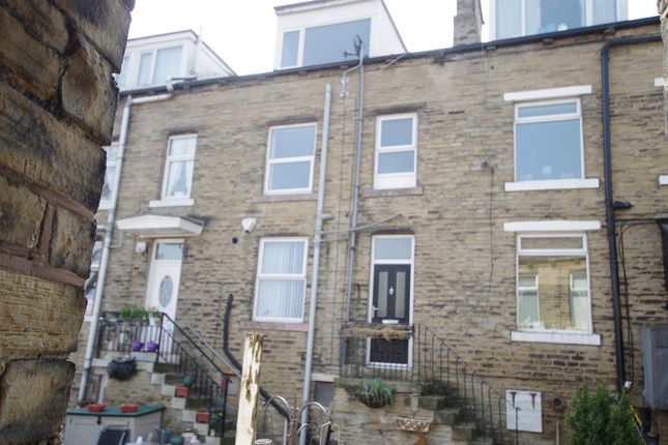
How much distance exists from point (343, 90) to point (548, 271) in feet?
20.5

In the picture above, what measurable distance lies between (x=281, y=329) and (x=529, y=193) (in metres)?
6.07

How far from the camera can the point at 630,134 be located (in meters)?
11.3

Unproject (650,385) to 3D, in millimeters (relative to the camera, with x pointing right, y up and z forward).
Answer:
(5237, -2695, 9508)

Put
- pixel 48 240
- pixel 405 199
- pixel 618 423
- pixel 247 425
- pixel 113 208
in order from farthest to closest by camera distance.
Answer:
pixel 113 208 > pixel 405 199 > pixel 618 423 > pixel 247 425 > pixel 48 240

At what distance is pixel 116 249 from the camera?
49.3 ft

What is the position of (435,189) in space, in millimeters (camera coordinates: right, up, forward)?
(2190, 704, 12414)

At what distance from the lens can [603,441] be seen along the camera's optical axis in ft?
27.7

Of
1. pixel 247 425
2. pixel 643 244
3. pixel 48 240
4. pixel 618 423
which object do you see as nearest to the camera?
pixel 48 240

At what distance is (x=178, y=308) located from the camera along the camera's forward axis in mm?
14008

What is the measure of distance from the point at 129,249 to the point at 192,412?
4.97m

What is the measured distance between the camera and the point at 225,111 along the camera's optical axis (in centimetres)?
1492

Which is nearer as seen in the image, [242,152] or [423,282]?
[423,282]

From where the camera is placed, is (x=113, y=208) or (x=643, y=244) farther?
(x=113, y=208)

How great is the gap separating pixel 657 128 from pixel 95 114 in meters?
11.8

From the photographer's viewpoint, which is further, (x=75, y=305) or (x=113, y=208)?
(x=113, y=208)

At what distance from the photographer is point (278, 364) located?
1263cm

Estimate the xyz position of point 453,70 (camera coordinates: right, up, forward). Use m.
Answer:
(2.68, 3.42, 12.95)

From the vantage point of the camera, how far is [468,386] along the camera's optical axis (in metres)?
11.2

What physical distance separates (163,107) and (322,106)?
4.74 m

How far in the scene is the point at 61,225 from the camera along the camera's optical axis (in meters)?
1.62

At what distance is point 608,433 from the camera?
842 cm

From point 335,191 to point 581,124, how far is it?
5.42 metres
